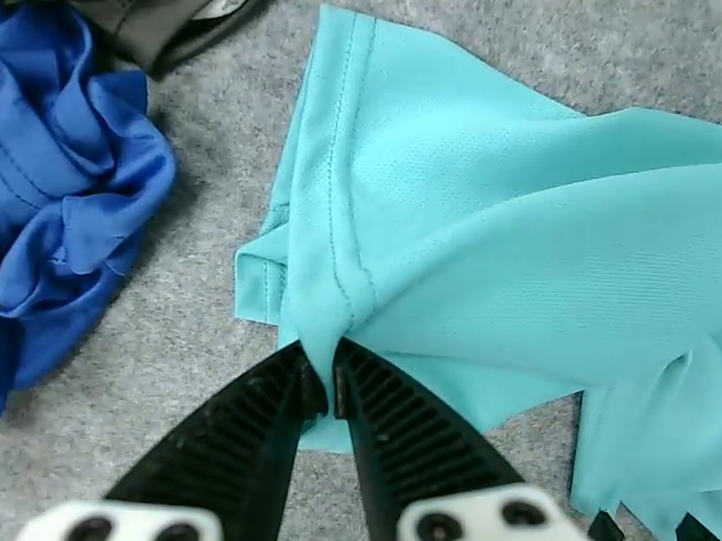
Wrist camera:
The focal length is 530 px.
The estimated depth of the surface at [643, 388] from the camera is 0.201 m.
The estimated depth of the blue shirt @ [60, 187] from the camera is 0.154 m.
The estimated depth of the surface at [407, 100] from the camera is 0.168 m.
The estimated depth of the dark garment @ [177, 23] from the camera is 0.160 m.
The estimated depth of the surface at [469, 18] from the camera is 0.172 m.
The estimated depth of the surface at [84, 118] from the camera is 0.147 m.
